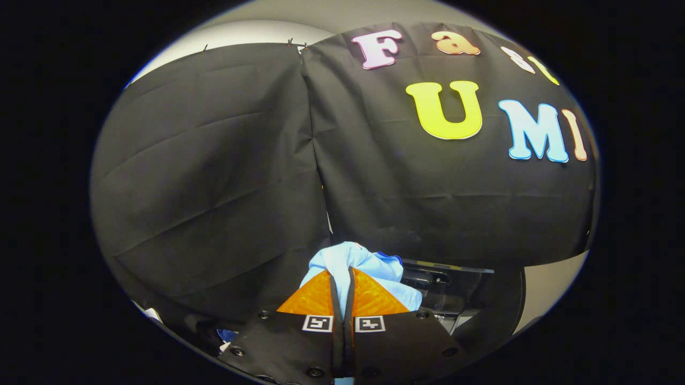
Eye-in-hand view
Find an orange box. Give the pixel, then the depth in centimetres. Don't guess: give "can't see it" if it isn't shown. can't see it
Find a black cloth wall and give the pixel. Don't guess: give "can't see it" if it isn't shown. 214,160
